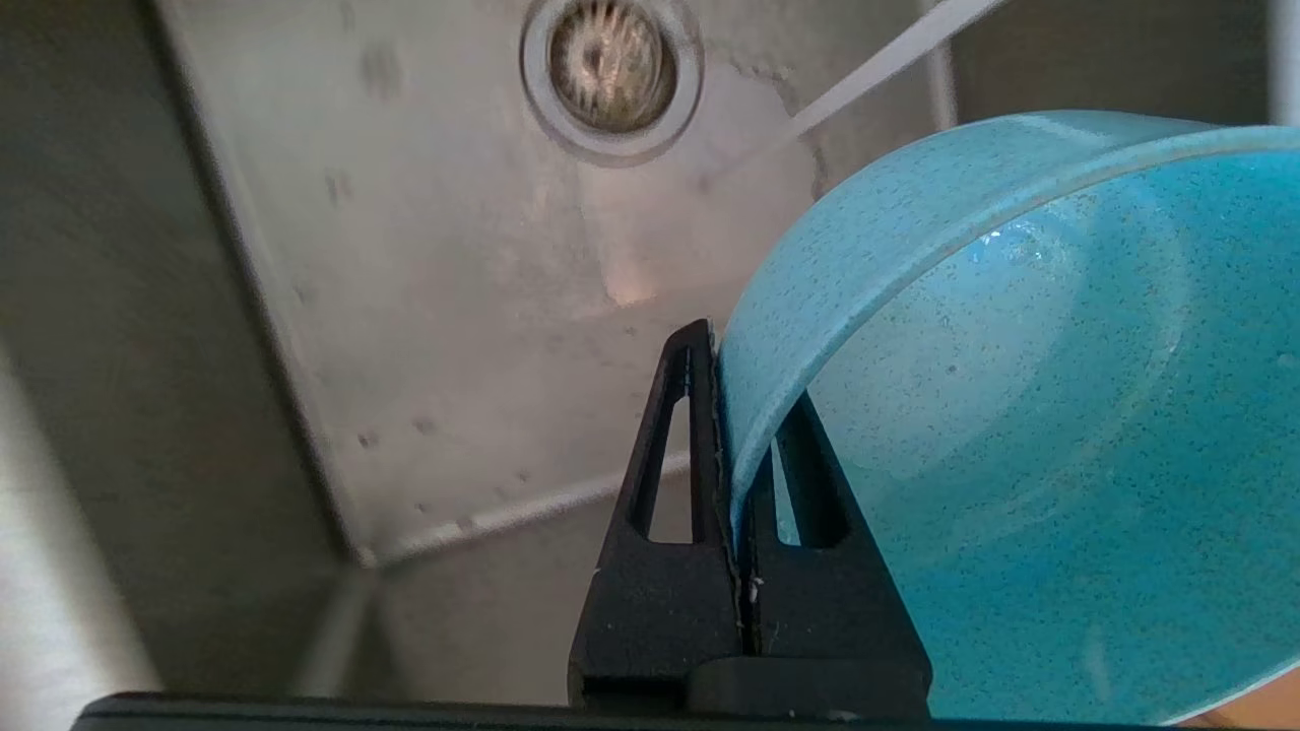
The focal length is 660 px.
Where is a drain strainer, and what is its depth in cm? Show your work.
Pixel: (611, 49)
Edge pixels: (524, 82), (700, 82)
Span in pixels = 700 - 524 = 176 px
Actual span ≈ 11.2 cm
Depth = focal length · actual span / span in pixels = 660 · 11.2 / 176 = 42.0 cm
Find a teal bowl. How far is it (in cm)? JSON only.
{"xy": [1022, 303], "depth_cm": 14.3}
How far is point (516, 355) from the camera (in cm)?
41.8
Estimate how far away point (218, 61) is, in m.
0.335
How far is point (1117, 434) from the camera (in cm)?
14.6
